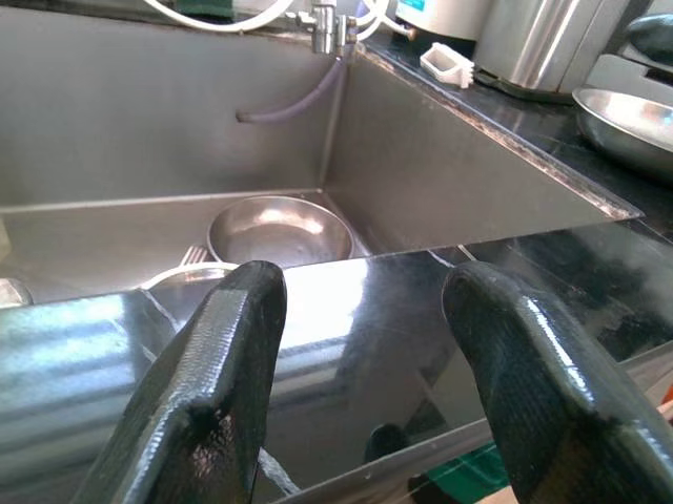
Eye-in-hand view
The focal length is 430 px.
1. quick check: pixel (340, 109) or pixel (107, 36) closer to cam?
pixel (107, 36)
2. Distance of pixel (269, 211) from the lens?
55.9 centimeters
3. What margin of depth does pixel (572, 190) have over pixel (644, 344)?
13.6 centimeters
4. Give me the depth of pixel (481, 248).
20.3 centimeters
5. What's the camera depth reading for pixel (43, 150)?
46.1 centimeters
